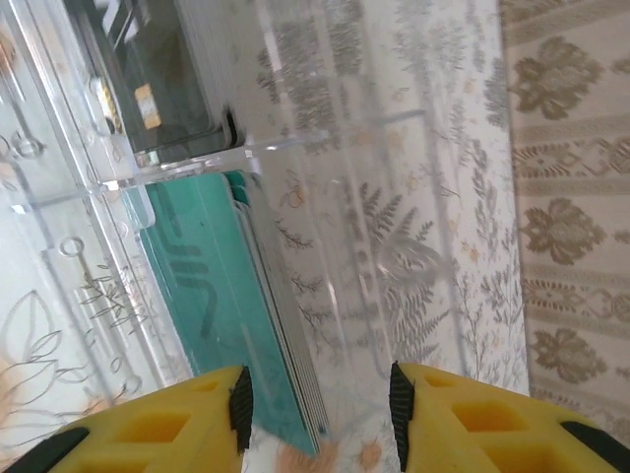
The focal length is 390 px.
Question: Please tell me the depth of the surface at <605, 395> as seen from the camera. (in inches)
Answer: 15.5 in.

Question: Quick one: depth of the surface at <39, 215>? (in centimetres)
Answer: 13.5 cm.

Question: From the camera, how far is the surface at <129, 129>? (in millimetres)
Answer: 116 mm.

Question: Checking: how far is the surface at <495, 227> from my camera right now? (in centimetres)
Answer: 33.5 cm.

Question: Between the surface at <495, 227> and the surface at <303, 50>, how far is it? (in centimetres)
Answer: 23.1 cm.

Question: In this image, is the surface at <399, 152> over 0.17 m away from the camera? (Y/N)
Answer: Y.

